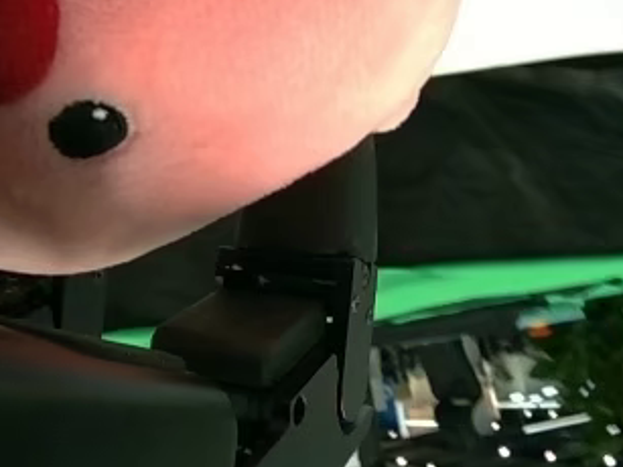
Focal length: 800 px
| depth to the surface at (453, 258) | 79.5 cm |
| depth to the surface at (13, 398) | 6.3 cm |
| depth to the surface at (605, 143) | 81.7 cm |
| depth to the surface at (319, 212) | 12.9 cm |
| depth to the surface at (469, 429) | 491.3 cm |
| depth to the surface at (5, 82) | 7.8 cm |
